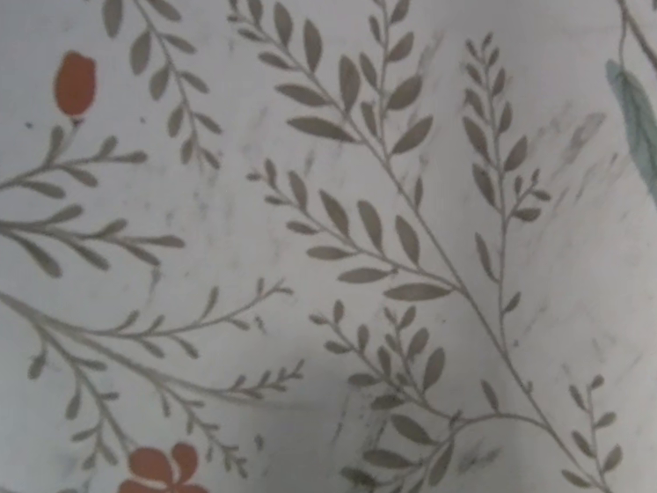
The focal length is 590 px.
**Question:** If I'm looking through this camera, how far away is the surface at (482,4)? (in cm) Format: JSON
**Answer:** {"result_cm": 11.8}

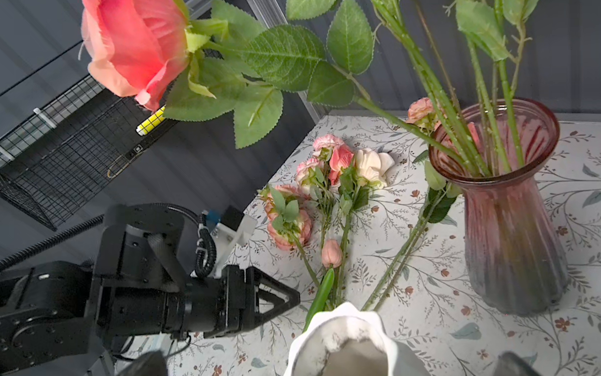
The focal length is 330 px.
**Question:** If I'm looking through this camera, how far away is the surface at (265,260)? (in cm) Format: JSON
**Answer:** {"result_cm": 64.7}

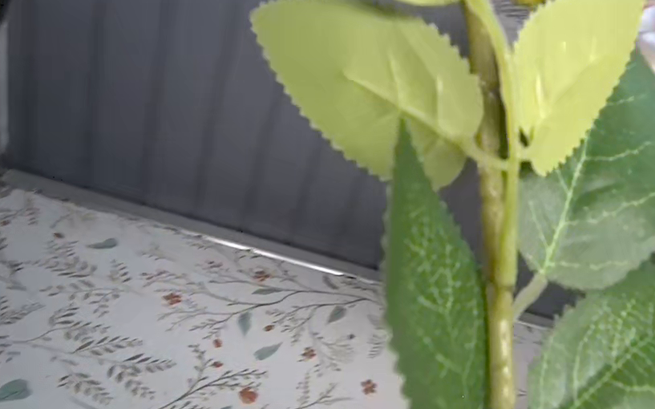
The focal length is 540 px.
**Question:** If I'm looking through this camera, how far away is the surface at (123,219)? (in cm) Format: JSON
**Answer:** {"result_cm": 68.4}

